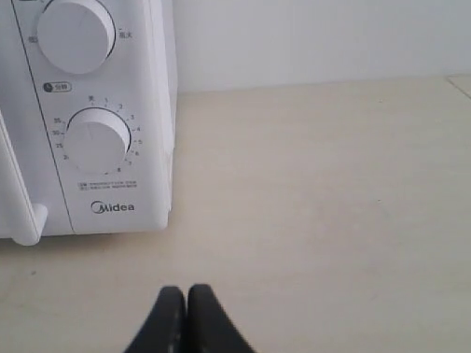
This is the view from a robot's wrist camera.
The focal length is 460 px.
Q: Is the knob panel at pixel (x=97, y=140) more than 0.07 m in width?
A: no
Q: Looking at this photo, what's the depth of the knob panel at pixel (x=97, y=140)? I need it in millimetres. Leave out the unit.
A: 321
